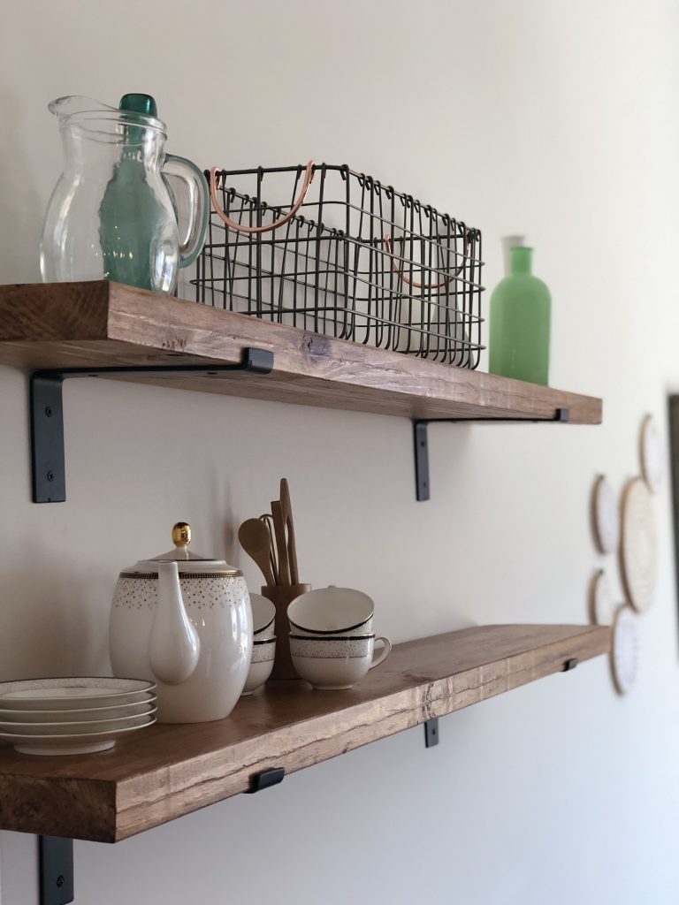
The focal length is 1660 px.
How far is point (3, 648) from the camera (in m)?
1.744
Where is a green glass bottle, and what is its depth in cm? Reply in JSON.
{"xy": [133, 209], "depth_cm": 165.6}
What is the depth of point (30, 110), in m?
1.807
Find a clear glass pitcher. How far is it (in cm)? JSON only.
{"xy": [121, 199], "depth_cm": 166.2}
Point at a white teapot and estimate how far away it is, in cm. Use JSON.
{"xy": [183, 631], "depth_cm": 167.8}
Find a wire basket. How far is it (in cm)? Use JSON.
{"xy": [344, 260], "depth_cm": 206.8}
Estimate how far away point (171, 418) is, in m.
2.005
